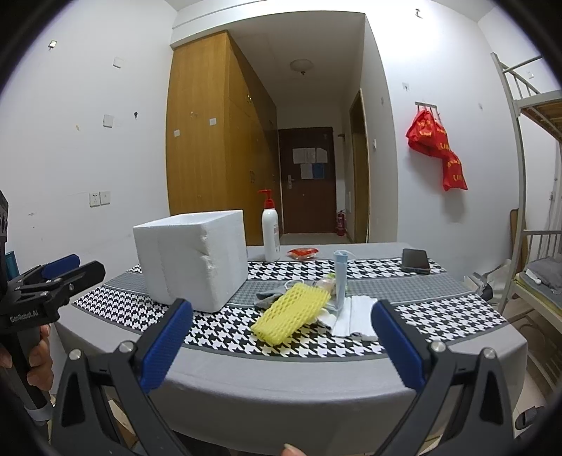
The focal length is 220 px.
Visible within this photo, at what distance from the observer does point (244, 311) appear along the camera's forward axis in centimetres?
36.5

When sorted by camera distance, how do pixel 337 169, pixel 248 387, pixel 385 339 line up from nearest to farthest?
1. pixel 385 339
2. pixel 248 387
3. pixel 337 169

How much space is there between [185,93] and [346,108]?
243.3cm

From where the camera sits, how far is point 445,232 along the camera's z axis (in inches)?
51.52

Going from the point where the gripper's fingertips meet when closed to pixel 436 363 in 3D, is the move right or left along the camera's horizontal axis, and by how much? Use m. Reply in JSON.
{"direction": "right", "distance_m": 0.054}

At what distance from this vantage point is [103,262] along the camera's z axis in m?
1.012

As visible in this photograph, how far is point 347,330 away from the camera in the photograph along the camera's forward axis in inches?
11.19

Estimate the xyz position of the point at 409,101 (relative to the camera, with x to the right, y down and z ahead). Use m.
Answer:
(0.941, -1.009, 1.130)

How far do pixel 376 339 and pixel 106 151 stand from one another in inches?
64.41

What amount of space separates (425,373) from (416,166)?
5.248 ft

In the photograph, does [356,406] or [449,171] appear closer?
[356,406]

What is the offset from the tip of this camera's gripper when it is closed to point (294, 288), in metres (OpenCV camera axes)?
(0.020, 0.044, 0.212)

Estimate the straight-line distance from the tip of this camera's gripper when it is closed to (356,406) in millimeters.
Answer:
168

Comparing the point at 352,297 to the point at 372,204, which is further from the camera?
the point at 372,204

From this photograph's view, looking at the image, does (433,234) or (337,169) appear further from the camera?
(337,169)

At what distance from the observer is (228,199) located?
1.681m

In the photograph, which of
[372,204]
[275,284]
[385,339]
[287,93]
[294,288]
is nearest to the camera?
[385,339]

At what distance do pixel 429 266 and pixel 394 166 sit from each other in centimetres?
117.3

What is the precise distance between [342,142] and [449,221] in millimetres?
2931

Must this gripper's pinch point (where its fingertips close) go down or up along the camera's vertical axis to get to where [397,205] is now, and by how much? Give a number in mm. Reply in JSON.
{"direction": "up", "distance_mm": 276}

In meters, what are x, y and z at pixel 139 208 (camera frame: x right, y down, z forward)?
(-1.070, -0.229, 1.359)

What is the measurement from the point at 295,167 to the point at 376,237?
2520mm

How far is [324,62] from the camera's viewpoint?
79.90 inches

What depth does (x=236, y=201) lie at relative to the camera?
184.8 centimetres

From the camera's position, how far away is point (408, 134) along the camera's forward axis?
3.759ft

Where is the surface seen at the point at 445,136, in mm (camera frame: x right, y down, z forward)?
(1158, -718, 1056)

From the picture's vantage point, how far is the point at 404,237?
4.556 feet
